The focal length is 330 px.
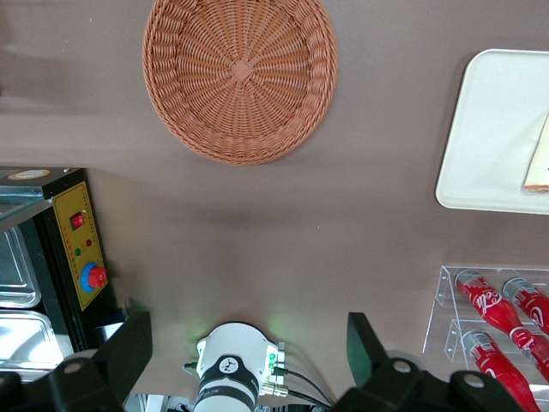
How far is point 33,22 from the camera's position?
53.5 centimetres

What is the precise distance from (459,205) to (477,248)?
10.6 cm

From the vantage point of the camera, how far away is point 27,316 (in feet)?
2.057

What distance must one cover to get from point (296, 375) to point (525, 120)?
2.250 ft

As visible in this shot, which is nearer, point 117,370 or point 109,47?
point 117,370

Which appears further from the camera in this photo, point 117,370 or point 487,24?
point 487,24

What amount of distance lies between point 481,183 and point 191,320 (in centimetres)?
65.4

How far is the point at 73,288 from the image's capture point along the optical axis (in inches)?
23.31

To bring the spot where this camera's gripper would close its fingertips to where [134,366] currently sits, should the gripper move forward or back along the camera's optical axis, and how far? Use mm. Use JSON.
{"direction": "back", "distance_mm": 32}

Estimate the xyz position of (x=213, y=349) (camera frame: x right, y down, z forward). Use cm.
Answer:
(-13.3, 29.2, 69.5)

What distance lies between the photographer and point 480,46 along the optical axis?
1.678ft

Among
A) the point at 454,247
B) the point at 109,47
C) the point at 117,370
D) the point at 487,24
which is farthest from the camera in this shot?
the point at 454,247

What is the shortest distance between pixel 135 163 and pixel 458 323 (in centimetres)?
70.2

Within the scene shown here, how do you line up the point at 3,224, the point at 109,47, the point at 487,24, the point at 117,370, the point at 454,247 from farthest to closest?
the point at 454,247, the point at 109,47, the point at 487,24, the point at 3,224, the point at 117,370

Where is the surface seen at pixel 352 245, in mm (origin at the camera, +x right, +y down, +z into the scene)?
(148, 70, 656)

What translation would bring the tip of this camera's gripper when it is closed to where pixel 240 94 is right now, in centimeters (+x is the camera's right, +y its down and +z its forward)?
(-4.8, -24.3, 38.5)

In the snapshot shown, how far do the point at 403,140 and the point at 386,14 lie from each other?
0.198m

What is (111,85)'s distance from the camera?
565 mm

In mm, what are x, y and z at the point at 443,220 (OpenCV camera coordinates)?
(313, 18, 625)

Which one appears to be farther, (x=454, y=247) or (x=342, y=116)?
(x=454, y=247)

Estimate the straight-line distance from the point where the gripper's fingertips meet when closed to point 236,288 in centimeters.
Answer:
56.5

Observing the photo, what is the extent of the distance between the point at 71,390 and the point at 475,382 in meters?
0.115

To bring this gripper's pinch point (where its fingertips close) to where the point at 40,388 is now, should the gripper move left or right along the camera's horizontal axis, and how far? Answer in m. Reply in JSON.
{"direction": "left", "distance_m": 0.060}

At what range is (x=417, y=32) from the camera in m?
0.509

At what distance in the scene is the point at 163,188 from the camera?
2.073ft

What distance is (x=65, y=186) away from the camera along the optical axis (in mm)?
565

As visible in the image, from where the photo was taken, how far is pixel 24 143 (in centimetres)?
61.2
